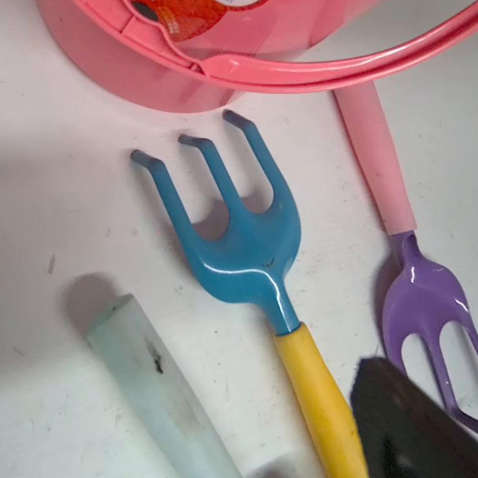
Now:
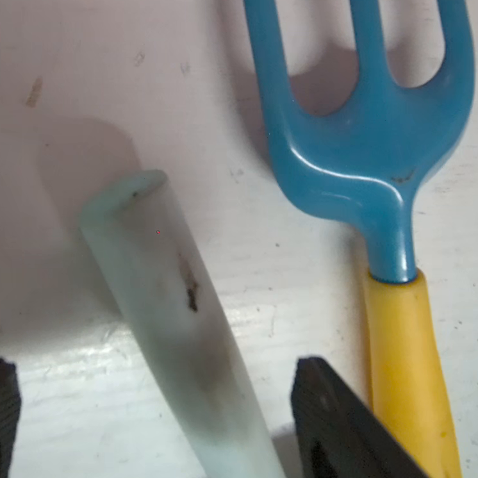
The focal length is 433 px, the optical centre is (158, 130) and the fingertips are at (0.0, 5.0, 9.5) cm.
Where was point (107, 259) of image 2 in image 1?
[105, 353]
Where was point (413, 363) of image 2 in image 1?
[316, 385]
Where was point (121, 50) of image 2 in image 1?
[96, 230]
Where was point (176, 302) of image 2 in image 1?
[149, 369]
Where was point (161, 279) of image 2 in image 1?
[137, 356]
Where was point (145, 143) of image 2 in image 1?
[120, 281]
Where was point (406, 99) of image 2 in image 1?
[259, 219]
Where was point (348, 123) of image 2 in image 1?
[230, 240]
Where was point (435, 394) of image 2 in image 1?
[338, 404]
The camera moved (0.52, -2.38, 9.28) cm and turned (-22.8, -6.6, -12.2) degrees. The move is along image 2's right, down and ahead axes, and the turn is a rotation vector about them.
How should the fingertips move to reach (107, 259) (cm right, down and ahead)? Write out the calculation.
Match in image 1: (105, 353)
Lens distortion: small, but non-square pixels can throw off triangulation
Estimated depth: about 10.2 cm
Right of the camera = (x - centre x) * depth / focal length = (107 - 158) * 10.2 / 433 = -1.2 cm
Down from the camera = (y - centre y) * depth / focal length = (259 - 130) * 10.2 / 433 = 3.0 cm
From the fingertips = (right, down, depth) - fingertips = (-1.2, 3.0, 10.2) - (0.0, 5.0, 9.5) = (-1.2, -2.0, 0.7) cm
Is that point where the fingertips would close? no
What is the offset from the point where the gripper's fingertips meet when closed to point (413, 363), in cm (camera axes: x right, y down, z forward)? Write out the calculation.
Match in image 1: (316, 385)
Lens distortion: small
Without the rotation = (316, 385) rotated by (22.8, 6.6, 12.2) degrees = (312, 223)
Disparity in y = 223 - 363 = -140 px
Pixels from centre = 223 - 130 = 93 px
Depth = (focal length * move down - pixels from centre * move ahead) / disparity = (433 * (-2.38) - 93 * 9.28) / (-140) = (-1030.54 - 863.04) / (-140) = -1893.58 / (-140) = 13.5 cm
Right of the camera: about 8.0 cm
Down from the camera: about 6.8 cm
From the fingertips = (right, down, depth) - fingertips = (8.0, 6.8, 13.5) - (0.0, 5.0, 9.5) = (8.0, 1.8, 4.0) cm
Is that point where the fingertips would close? no
